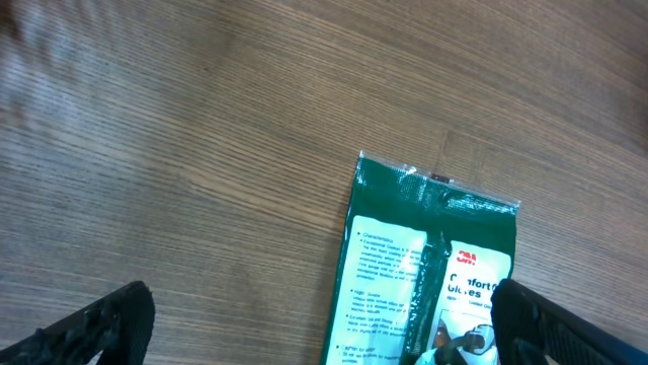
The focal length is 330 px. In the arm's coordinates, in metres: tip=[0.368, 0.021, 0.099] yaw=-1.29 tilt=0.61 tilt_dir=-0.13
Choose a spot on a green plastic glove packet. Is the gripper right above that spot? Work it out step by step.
Green plastic glove packet: at (428, 249)
Where the gripper would land: (273, 254)
Error right in the image: about 0.102 m
Error up in the image: about 0.002 m
Image right, in the arm's axes = (cos(yaw), sin(yaw)) = (cos(-1.29), sin(-1.29)) = (0.277, -0.961)
Image up, in the arm's axes = (-sin(yaw), cos(yaw)) = (0.961, 0.277)
Move = error right * image right + error up * image up = 0.102 * (0.277, -0.961) + 0.002 * (0.961, 0.277) = (0.030, -0.097) m
New position = tip + move = (0.368, 0.021) + (0.030, -0.097) = (0.398, -0.076) m
Length of the move = sqrt(0.030^2 + (-0.097)^2) = 0.102 m
Lined up (within 0.02 m)? 0.102 >= 0.02, so no
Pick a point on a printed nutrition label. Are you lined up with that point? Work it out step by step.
Printed nutrition label: at (386, 244)
Where the gripper would land: (273, 254)
Error right in the image: about 0.070 m
Error up in the image: about 0.006 m
Image right, in the arm's axes = (cos(yaw), sin(yaw)) = (cos(-1.29), sin(-1.29)) = (0.277, -0.961)
Image up, in the arm's axes = (-sin(yaw), cos(yaw)) = (0.961, 0.277)
Move = error right * image right + error up * image up = 0.070 * (0.277, -0.961) + 0.006 * (0.961, 0.277) = (0.025, -0.066) m
New position = tip + move = (0.368, 0.021) + (0.025, -0.066) = (0.393, -0.045) m
Length of the move = sqrt(0.025^2 + (-0.066)^2) = 0.071 m
Lined up (within 0.02 m)? 0.071 >= 0.02, so no
